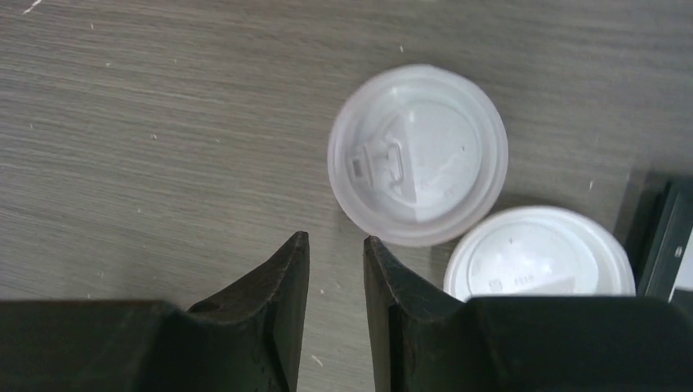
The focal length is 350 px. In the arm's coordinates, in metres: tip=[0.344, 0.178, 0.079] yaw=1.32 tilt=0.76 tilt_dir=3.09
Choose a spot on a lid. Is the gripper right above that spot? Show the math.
Lid: pixel (538, 251)
Spot straight below the gripper: (356, 216)
Error right in the picture ≈ 0.096 m
Error up in the picture ≈ -0.013 m
Picture right, in the arm's axes = (cos(yaw), sin(yaw)) = (cos(1.32), sin(1.32)) = (0.248, 0.969)
Picture up, in the arm's axes = (-sin(yaw), cos(yaw)) = (-0.969, 0.248)
Move = error right × picture right + error up × picture up = 0.096 × (0.248, 0.969) + (-0.013) × (-0.969, 0.248) = (0.036, 0.090) m
New position = tip + move = (0.344, 0.178) + (0.036, 0.090) = (0.380, 0.268) m
Distance to move = √(0.036² + 0.090²) = 0.097 m
Lined up (within 0.02 m)? 0.097 ≥ 0.02, so no
